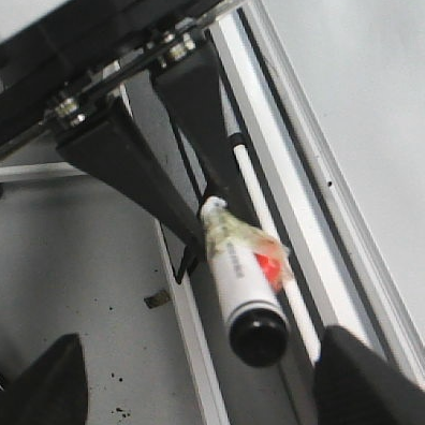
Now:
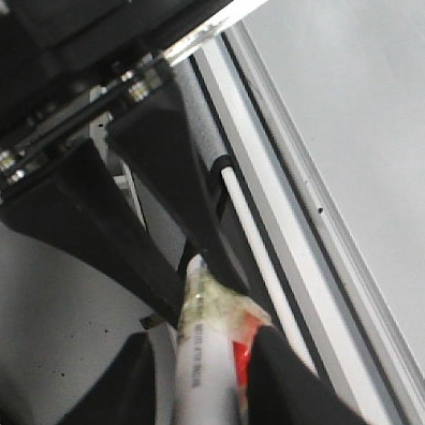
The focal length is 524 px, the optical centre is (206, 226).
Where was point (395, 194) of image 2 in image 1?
[402, 166]
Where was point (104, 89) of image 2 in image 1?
[142, 51]
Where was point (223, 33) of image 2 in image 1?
[241, 10]
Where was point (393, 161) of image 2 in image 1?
[401, 134]
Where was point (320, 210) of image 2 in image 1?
[329, 184]
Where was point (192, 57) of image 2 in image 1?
[208, 36]
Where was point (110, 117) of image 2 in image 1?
[148, 74]
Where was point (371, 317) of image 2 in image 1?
[374, 282]
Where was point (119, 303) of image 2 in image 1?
[124, 281]
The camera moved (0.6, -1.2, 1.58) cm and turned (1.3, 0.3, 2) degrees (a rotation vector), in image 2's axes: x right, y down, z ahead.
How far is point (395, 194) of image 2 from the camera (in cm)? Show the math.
In image 1: (402, 166)
Lens distortion: small
Without the rotation = (402, 166) rotated by (-1.3, -0.3, -2) degrees = (396, 171)
Parallax in y = 171 - 194 = -23 px
Pixels from centre = 171 - 226 = -55 px
Depth = (focal length × move down - pixels from centre × move ahead) / parallax = (524 × (-1.2) - (-55) × 1.58) / (-23) = (-628.8 - (-86.9)) / (-23) = -541.9 / (-23) = 23.6 cm
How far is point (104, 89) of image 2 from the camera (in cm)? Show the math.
In image 1: (142, 51)
Lens distortion: small
Without the rotation = (142, 51) rotated by (-1.3, -0.3, -2) degrees = (134, 66)
Parallax in x = 134 - 104 = 30 px
Pixels from centre = 134 - 206 = -72 px
Depth = (focal length × move right - pixels from centre × move ahead) / parallax = (524 × 0.6 - (-72) × 1.58) / 30 = (314.4 - (-113.76)) / 30 = 428.16 / 30 = 14.3 cm
